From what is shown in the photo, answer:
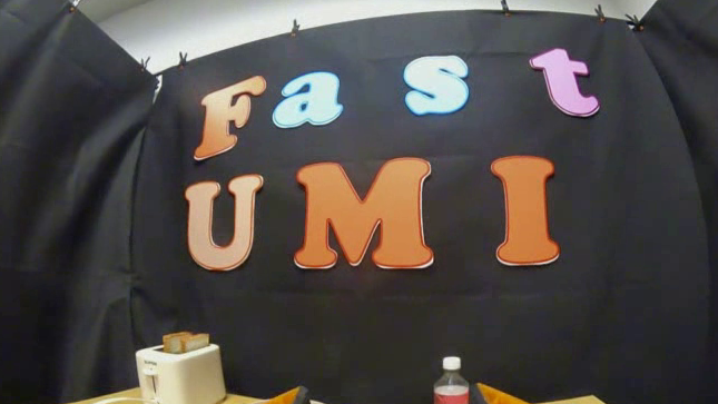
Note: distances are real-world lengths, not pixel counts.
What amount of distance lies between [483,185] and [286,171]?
1.688ft

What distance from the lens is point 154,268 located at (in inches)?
40.17

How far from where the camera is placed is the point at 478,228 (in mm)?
799

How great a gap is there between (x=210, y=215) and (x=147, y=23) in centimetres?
149.7

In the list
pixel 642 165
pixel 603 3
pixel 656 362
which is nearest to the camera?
pixel 656 362

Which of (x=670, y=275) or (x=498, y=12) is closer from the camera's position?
(x=670, y=275)

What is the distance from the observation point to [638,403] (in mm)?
549

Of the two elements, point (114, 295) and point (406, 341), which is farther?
point (114, 295)

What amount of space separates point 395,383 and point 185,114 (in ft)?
3.890

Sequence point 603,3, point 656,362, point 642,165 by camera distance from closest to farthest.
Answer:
point 656,362 < point 642,165 < point 603,3

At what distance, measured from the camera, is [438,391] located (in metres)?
0.483

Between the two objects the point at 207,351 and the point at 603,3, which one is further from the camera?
the point at 603,3

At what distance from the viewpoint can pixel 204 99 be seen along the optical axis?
3.828 feet

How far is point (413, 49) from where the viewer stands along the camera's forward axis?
1.004m

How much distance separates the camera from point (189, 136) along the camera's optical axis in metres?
1.132

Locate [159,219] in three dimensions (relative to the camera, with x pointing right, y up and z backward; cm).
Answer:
(-64.9, -4.8, -106.1)

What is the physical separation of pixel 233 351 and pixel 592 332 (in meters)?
0.916

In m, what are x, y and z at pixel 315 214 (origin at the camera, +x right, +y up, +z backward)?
(-0.110, -0.034, -0.914)

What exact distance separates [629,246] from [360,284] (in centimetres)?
66.3

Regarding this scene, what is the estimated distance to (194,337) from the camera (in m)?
0.683

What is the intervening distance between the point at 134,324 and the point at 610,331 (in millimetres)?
1358

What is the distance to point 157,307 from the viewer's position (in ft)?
3.227

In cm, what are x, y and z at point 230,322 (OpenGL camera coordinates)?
(-35.4, -36.2, -89.4)
